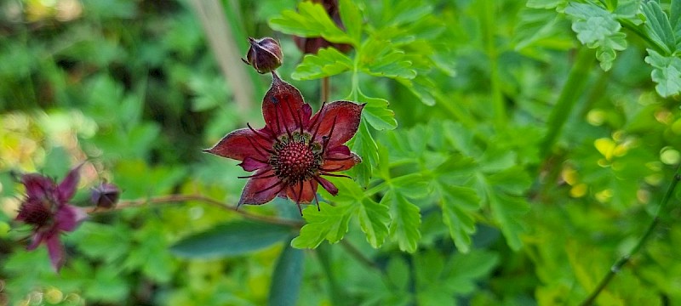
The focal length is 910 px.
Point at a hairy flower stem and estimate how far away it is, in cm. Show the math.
Position in the image: (200, 200)
Edges: (88, 208), (302, 223)
Apparent span = √((302 − 88)² + (223 − 208)²) = 215 px
Real span ≈ 4.9 cm
Depth = focal length × real span ÷ apparent span = 910 × 4.9 ÷ 215 = 20.7 cm
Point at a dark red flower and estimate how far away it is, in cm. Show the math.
Position in the image: (292, 146)
Edges: (244, 168), (360, 116)
Apparent span = √((360 − 244)² + (168 − 116)²) = 127 px
Real span ≈ 2.4 cm
Depth = focal length × real span ÷ apparent span = 910 × 2.4 ÷ 127 = 17.2 cm
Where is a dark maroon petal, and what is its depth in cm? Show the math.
Position in the image: (243, 145)
Edges: (203, 150), (271, 144)
Apparent span = √((271 − 203)² + (150 − 144)²) = 68 px
Real span ≈ 1.3 cm
Depth = focal length × real span ÷ apparent span = 910 × 1.3 ÷ 68 = 17.4 cm
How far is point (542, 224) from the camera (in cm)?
23.0
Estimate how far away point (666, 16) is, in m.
0.169
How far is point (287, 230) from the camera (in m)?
0.207
